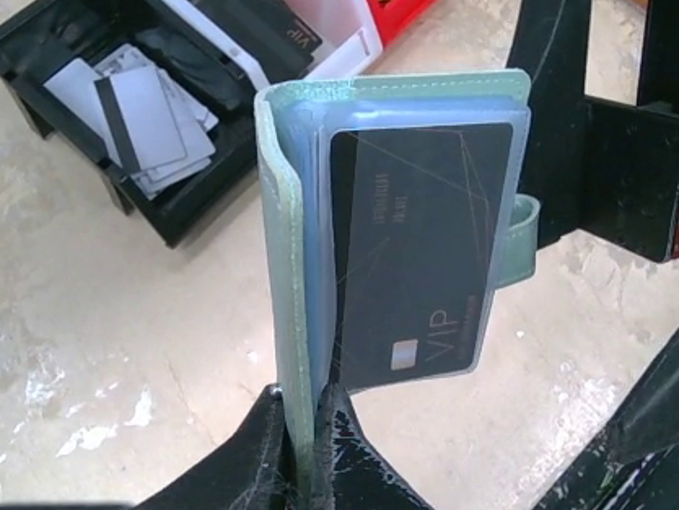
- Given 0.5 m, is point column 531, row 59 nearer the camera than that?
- Yes.
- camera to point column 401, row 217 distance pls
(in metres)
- 0.178 m.
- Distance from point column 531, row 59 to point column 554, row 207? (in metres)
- 0.053 m.
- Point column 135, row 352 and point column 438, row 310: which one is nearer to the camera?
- Point column 438, row 310.
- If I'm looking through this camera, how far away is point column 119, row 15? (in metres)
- 0.515 m.
